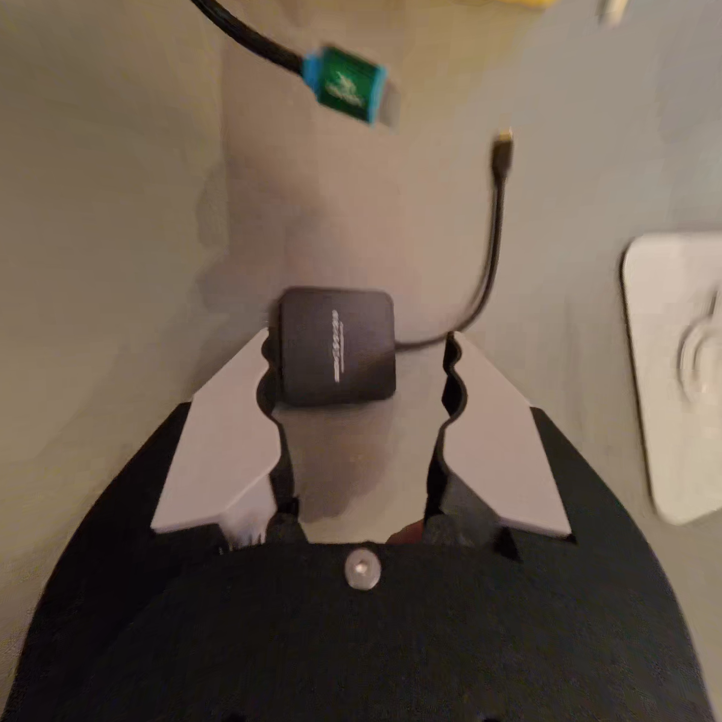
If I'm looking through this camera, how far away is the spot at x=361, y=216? 0.177 m
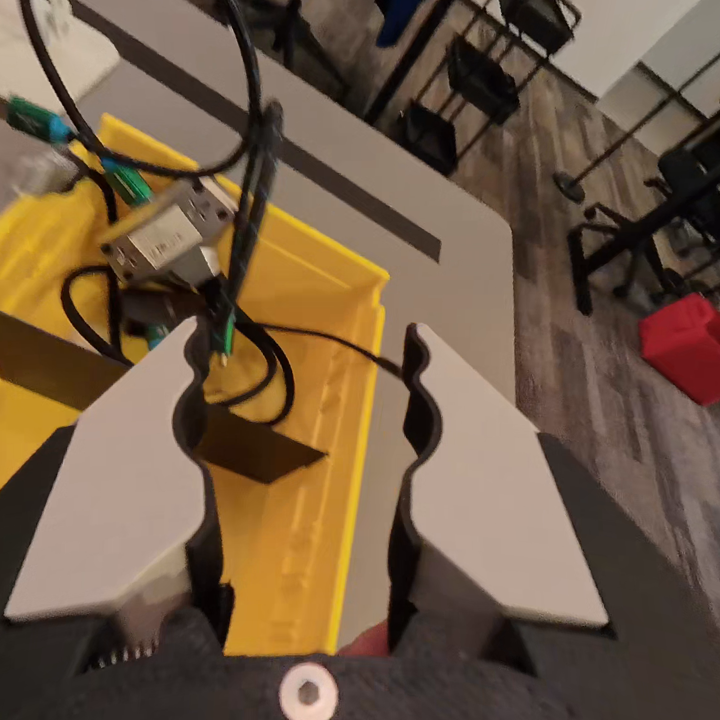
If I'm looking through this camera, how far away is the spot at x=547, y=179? 2.992 m
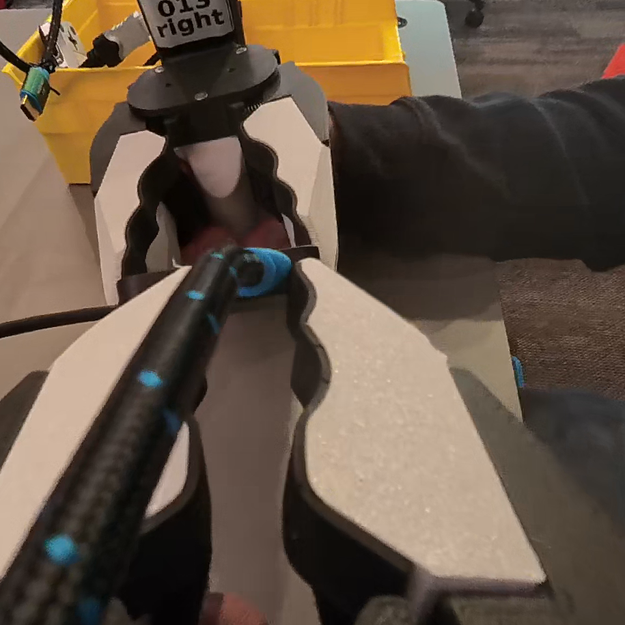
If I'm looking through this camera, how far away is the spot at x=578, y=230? 0.383 m
